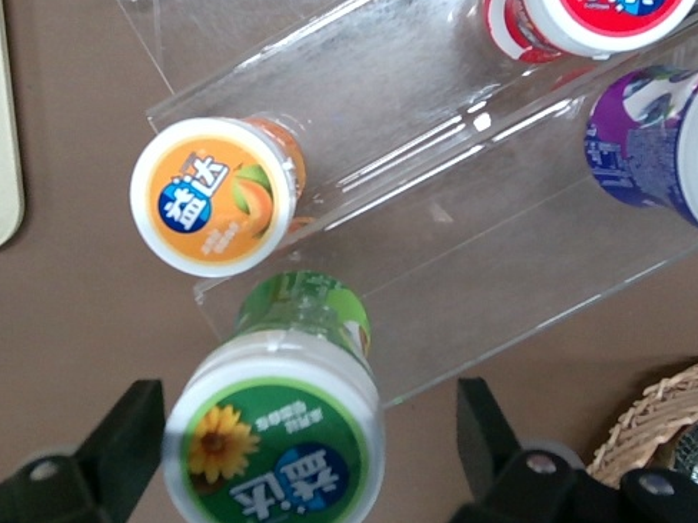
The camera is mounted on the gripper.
What's the offset between my fingertips and the green gum at (275,442), per axis of my own frame? It needs 0.8 centimetres left, 0.2 centimetres down and 2.4 centimetres back.
